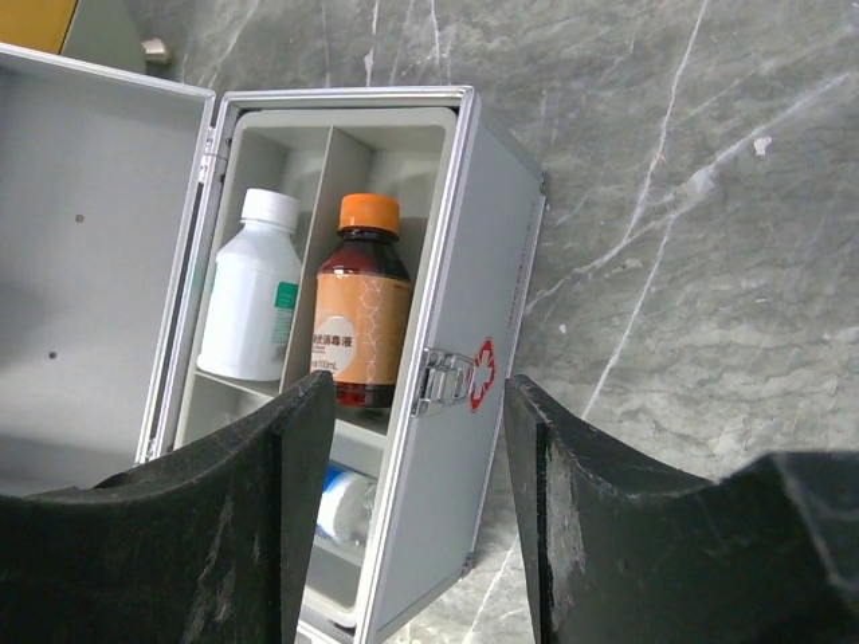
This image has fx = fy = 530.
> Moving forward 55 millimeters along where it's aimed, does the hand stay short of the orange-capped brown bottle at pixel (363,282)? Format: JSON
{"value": true}
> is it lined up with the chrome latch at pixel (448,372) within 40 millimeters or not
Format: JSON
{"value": false}
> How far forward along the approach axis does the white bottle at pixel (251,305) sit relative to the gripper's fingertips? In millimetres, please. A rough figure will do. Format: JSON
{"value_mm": 95}
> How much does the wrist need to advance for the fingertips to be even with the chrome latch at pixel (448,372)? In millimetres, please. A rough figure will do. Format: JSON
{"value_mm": 50}
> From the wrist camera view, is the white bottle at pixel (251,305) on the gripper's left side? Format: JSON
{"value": true}
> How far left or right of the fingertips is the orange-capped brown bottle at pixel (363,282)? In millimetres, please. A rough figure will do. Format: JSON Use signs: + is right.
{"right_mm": -31}
